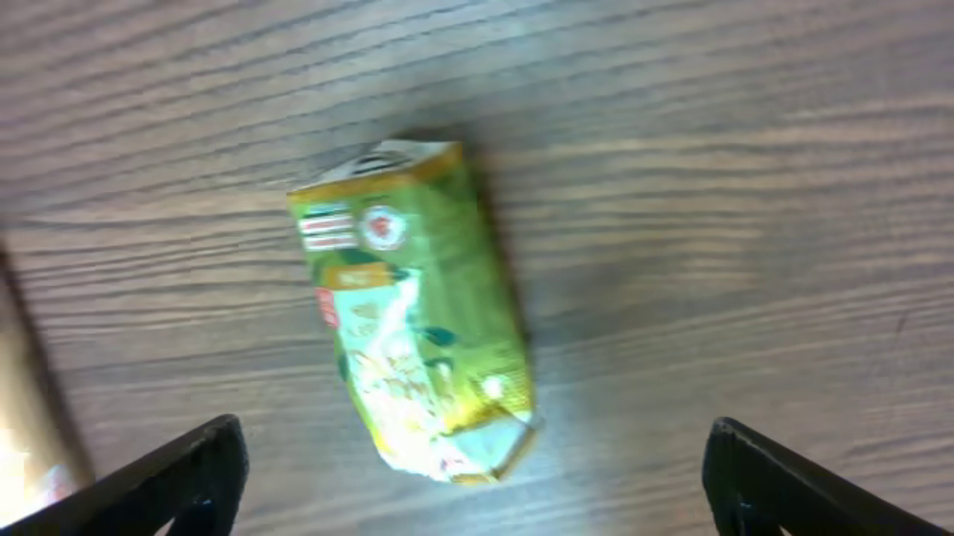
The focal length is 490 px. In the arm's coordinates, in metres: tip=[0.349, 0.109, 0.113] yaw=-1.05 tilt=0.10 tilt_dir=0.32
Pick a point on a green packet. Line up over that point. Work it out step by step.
Green packet: pixel (415, 302)
Where the gripper would land: (469, 292)
Error right in the image ~ -0.017 m
Error up in the image ~ 0.000 m
Image right, in the arm's axes = (cos(yaw), sin(yaw)) = (cos(-1.05), sin(-1.05)) = (0.498, -0.867)
Image up, in the arm's axes = (-sin(yaw), cos(yaw)) = (0.867, 0.498)
Move = error right * image right + error up * image up = -0.017 * (0.498, -0.867) + 0.000 * (0.867, 0.498) = (-0.008, 0.015) m
New position = tip + move = (0.349, 0.109) + (-0.008, 0.015) = (0.341, 0.124) m
Distance to move = sqrt((-0.008)**2 + 0.015**2) = 0.017 m
Lined up before moving (within 0.02 m)? 0.017 < 0.02, so yes
